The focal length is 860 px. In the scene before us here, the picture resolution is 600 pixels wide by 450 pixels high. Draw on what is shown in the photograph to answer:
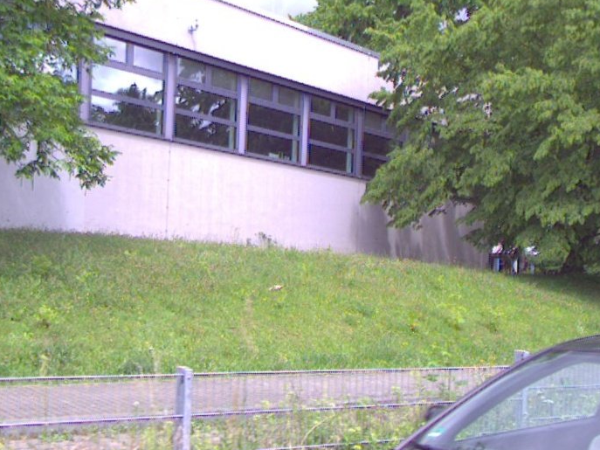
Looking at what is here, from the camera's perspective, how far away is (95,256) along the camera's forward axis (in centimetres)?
1541

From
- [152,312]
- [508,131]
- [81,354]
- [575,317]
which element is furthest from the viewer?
[508,131]

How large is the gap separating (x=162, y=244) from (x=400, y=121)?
1381 cm

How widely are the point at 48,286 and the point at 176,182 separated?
12790 millimetres

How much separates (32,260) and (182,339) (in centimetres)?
330

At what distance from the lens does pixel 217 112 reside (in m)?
27.1

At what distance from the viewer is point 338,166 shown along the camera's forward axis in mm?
31631

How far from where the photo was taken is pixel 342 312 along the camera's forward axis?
1563cm

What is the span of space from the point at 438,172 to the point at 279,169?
5240 mm

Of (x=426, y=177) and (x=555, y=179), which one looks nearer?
(x=555, y=179)

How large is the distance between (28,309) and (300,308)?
514 cm

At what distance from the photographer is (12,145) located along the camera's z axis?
1359 centimetres

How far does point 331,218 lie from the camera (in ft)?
103

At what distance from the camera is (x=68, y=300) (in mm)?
12680

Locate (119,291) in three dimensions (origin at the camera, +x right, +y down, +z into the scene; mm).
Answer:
(-2893, 1013, 13468)

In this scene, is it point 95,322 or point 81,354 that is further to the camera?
point 95,322

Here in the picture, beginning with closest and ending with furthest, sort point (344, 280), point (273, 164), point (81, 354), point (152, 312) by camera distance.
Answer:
point (81, 354) < point (152, 312) < point (344, 280) < point (273, 164)

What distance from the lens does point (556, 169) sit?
23644 millimetres

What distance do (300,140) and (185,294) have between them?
53.7ft

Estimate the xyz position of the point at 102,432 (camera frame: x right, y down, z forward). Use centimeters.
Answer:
(-179, 180, 757)

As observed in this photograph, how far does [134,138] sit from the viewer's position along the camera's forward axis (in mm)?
24596

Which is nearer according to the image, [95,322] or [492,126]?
[95,322]

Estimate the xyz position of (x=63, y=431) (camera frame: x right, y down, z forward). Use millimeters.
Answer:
(-2127, 1771, 7444)
